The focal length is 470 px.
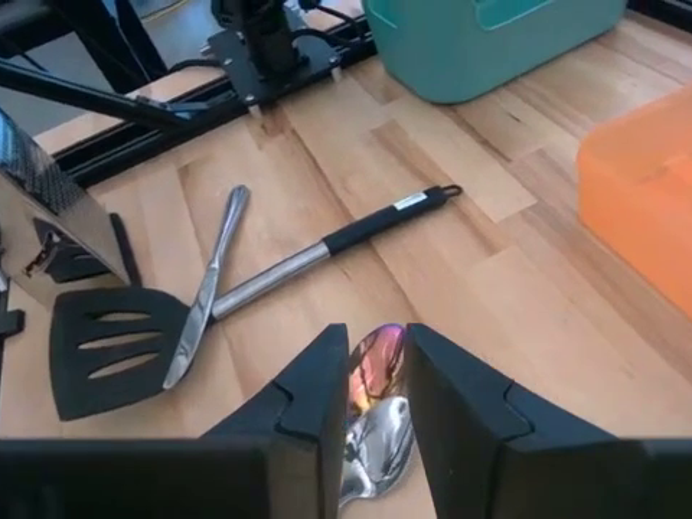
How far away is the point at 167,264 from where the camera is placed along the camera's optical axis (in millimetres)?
433

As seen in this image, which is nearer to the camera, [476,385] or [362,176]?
[476,385]

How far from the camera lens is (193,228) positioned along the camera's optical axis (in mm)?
454

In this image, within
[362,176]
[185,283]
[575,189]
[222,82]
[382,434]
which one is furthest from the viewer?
[222,82]

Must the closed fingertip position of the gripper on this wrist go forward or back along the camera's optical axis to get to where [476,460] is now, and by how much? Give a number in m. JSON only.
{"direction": "back", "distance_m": 0.039}

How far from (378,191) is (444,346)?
0.347 m

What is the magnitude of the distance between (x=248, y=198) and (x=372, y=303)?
0.605ft

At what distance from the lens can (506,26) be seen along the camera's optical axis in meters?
0.418

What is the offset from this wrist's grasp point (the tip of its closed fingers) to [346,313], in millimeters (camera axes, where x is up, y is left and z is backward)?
(-22, 8, -246)

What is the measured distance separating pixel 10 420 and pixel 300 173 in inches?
12.81

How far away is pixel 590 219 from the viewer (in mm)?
348

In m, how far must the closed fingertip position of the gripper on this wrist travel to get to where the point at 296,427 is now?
0.051

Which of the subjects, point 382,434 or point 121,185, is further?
point 121,185

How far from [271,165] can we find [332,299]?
0.189 metres

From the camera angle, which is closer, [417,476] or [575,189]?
[417,476]

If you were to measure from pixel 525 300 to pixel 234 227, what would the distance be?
0.851ft

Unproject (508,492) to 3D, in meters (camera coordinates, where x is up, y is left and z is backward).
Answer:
(-0.030, -0.021, -0.061)

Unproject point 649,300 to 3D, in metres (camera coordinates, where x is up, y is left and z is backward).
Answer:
(-0.027, -0.200, -0.310)

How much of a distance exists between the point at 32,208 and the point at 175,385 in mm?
166

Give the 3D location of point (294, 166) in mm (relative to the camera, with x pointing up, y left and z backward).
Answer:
(95, 53, -477)

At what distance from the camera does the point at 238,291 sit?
37.6 centimetres

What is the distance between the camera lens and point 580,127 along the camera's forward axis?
1.382 feet

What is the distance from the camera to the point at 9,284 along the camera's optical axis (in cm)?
46.7

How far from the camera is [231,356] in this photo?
354mm

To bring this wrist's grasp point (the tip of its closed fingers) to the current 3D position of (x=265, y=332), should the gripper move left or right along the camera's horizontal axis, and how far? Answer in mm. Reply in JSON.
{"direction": "left", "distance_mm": 71}

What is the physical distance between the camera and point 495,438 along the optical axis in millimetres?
64

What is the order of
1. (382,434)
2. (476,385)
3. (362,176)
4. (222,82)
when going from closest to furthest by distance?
(476,385), (382,434), (362,176), (222,82)
